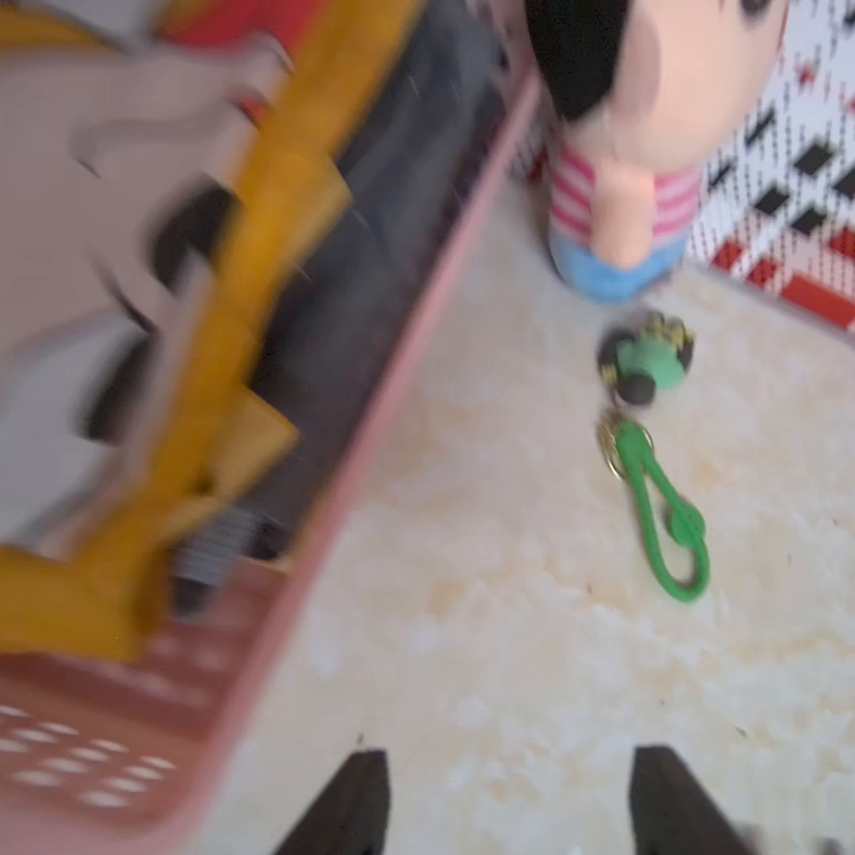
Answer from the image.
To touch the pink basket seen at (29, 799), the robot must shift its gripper 0.101 meters to the left, 0.021 meters down and 0.010 meters forward.
